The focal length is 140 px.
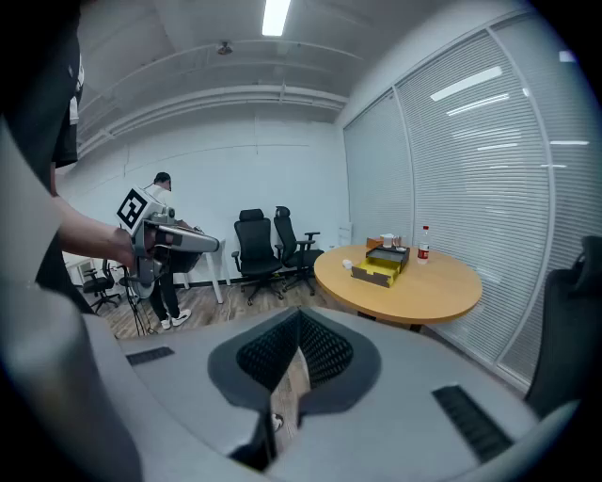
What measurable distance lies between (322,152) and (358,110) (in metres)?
0.875

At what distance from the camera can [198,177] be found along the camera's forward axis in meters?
1.792

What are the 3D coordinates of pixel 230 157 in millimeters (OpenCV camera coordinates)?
(-1097, -1228, 1872)

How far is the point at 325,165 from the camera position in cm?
220.5

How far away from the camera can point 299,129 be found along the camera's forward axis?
2.041m

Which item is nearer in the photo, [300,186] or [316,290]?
[316,290]

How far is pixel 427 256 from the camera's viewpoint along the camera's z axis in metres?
0.684

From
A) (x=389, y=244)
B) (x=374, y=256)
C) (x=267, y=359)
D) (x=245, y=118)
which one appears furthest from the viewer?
(x=245, y=118)

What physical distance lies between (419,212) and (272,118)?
249.1cm

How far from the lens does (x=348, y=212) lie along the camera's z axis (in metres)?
2.205

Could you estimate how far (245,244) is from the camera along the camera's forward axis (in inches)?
74.34

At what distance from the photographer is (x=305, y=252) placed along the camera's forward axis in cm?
195.9

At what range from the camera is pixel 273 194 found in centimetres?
209.2

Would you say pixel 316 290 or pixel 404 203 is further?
pixel 316 290

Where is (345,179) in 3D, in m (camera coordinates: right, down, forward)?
(0.686, -0.933, 2.118)

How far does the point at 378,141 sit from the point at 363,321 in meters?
1.927

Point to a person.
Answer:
(166, 290)

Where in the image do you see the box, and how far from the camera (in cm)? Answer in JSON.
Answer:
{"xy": [382, 266], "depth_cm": 72.6}

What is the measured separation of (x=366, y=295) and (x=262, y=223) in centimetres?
176.0
